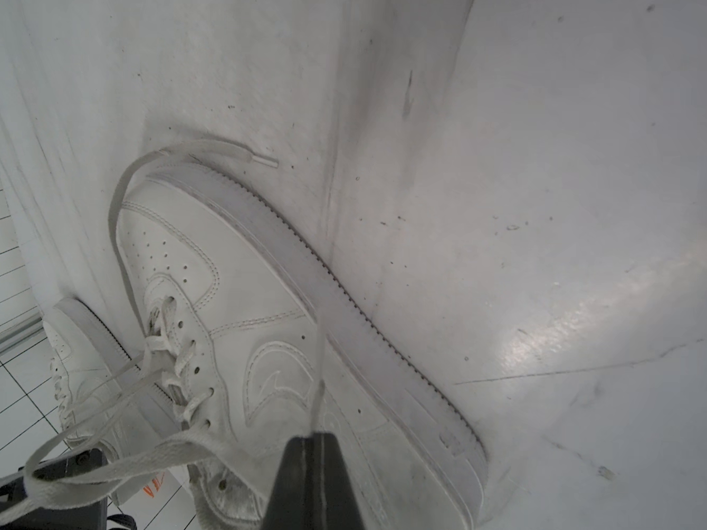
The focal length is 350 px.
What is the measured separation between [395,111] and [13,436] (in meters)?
0.935

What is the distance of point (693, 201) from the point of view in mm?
120

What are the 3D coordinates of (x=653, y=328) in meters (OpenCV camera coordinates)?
(0.106, 0.021, 0.143)

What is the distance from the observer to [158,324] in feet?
0.611

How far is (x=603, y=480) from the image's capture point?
18.5 centimetres

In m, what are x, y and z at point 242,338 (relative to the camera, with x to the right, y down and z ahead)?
(-0.057, 0.035, 0.175)

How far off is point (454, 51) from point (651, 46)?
0.053 meters

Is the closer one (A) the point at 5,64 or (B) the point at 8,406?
(A) the point at 5,64

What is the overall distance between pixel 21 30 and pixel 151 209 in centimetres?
23.0

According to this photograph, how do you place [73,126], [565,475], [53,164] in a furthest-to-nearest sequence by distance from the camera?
[53,164]
[73,126]
[565,475]

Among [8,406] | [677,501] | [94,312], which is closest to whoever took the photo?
[677,501]

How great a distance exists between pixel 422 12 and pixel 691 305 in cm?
13.0

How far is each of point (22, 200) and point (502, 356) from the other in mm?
596

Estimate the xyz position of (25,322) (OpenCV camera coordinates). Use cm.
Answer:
(-74.2, 12.2, 71.7)

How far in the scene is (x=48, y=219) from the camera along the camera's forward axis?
409 millimetres

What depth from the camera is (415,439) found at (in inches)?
6.97

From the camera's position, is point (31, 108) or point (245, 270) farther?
point (31, 108)

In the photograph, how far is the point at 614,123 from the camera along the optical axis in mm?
119

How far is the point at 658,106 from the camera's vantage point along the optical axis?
0.113 m

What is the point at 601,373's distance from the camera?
6.32 inches

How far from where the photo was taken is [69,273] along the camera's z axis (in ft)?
1.525

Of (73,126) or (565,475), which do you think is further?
(73,126)

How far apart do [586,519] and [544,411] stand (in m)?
0.066
